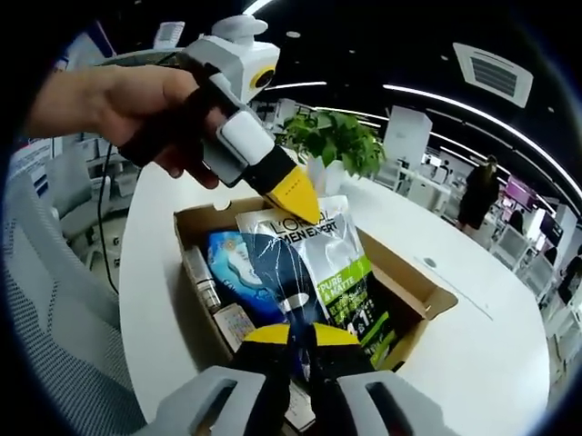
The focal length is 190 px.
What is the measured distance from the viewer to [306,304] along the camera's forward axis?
0.406 feet

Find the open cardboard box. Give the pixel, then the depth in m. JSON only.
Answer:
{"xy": [414, 291], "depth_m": 0.276}

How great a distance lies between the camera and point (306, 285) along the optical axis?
0.423ft

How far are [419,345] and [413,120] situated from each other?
580.0cm

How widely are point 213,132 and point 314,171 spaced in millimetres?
604

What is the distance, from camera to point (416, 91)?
258.5 cm

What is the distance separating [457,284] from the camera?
0.34 metres

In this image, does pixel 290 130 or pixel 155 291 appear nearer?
pixel 155 291

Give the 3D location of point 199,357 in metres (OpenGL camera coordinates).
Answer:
(-0.106, -0.133, -0.153)

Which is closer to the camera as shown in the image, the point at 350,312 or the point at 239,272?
the point at 350,312

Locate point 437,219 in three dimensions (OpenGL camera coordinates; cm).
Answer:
(69.5, 6.8, -78.5)

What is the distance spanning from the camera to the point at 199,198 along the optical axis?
1.524ft

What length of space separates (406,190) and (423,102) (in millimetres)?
2969

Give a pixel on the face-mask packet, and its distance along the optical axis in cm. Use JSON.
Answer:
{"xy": [333, 272], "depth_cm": 14.2}

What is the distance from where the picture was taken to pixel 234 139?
0.09 metres

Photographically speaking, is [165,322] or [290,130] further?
[290,130]

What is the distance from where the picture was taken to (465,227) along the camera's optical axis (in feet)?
6.37

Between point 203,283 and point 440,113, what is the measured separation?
19.095ft

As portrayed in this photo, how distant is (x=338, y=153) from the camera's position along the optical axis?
1.833 feet
